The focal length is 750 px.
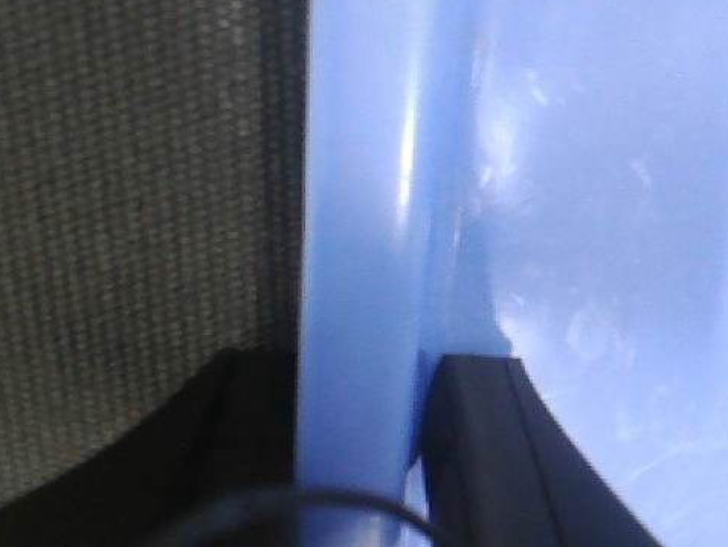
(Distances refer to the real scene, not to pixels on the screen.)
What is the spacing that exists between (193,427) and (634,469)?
0.077m

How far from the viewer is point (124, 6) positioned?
11.6cm

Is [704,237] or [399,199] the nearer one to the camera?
[399,199]

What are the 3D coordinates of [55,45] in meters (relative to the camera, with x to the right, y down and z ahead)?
(-0.049, -0.036, 0.117)

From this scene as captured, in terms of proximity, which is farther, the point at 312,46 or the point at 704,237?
the point at 704,237

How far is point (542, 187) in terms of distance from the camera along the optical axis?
0.108 metres

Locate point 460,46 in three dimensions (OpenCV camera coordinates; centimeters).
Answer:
(1.3, -3.0, 9.8)

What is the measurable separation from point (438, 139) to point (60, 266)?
0.240 ft

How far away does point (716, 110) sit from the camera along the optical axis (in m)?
0.105

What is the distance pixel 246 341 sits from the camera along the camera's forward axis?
13.5cm

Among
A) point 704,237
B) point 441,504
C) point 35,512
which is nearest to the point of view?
point 35,512

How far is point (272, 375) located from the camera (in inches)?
3.99

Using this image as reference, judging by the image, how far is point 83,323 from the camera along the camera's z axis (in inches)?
5.20

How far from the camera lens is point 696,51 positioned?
102 mm

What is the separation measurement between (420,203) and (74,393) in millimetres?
81

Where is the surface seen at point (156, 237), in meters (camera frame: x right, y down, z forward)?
(-0.035, -0.006, 0.128)

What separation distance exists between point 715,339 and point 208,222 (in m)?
0.083

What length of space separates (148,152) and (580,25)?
70 millimetres

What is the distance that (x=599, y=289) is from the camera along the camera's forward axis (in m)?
0.114

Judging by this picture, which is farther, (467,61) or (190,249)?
(190,249)

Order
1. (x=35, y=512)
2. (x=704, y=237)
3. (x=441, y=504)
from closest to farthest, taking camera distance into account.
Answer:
(x=35, y=512) < (x=441, y=504) < (x=704, y=237)

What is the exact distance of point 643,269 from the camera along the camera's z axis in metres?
0.113

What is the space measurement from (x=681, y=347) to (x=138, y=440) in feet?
0.267
